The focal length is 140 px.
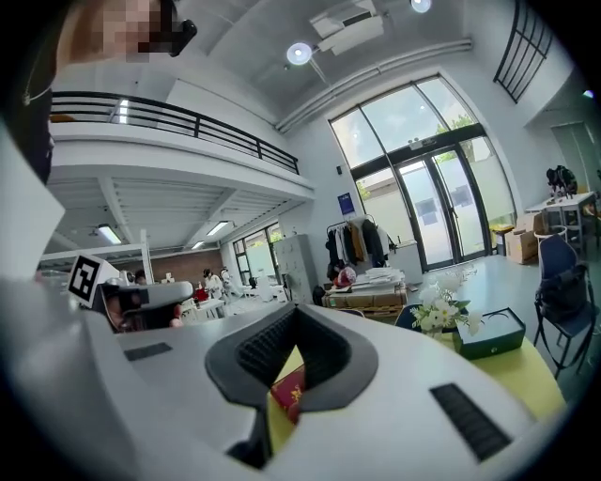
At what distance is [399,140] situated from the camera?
2.458m

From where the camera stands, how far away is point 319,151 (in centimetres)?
336.0

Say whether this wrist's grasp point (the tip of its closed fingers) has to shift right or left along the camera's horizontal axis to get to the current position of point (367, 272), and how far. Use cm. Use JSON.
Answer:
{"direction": "right", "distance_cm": 112.8}

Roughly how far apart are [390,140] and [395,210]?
5.471 ft

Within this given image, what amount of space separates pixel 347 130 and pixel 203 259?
696.1 centimetres

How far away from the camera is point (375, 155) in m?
2.833

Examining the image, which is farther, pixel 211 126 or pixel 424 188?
pixel 424 188

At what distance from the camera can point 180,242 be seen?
4607 millimetres

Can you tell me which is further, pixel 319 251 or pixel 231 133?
pixel 319 251

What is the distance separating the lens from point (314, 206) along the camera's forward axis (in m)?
3.568

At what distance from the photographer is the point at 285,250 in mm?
3650

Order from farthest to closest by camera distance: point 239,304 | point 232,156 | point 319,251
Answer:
point 239,304 > point 319,251 > point 232,156

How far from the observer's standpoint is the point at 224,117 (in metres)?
2.254

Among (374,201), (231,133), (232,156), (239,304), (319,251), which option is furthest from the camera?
(239,304)

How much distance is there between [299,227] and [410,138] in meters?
3.551

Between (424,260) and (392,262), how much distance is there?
888 mm

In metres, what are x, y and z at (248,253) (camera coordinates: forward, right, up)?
(5.689, -2.119, -0.732)

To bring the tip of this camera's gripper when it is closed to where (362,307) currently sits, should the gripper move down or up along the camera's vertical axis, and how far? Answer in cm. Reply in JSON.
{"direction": "down", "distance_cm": 100.4}

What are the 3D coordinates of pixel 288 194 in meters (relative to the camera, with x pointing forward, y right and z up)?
(2.853, -0.216, 0.841)

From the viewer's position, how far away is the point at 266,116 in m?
3.176

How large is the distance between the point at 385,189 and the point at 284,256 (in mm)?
2977

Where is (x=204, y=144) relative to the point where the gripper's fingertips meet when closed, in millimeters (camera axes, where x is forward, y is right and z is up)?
(1306, -1197, 1214)

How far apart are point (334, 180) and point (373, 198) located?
997 mm

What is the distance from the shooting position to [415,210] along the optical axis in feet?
8.189

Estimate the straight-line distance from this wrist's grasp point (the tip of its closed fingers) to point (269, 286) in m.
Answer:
5.106

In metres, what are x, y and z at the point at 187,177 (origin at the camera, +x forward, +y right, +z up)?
(1.388, -1.360, 0.713)
